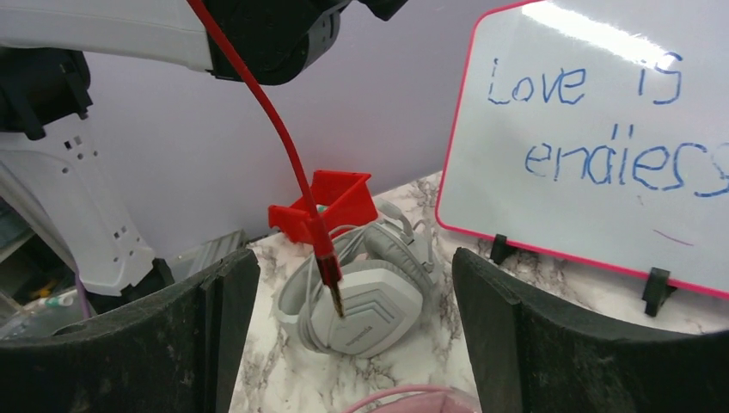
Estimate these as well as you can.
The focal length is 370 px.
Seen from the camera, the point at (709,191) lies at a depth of 31 cm.
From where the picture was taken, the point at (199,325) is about 10 cm away.
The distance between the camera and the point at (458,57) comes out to 65 cm.
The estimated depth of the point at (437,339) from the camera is 39 cm.
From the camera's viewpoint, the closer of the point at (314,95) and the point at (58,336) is the point at (58,336).
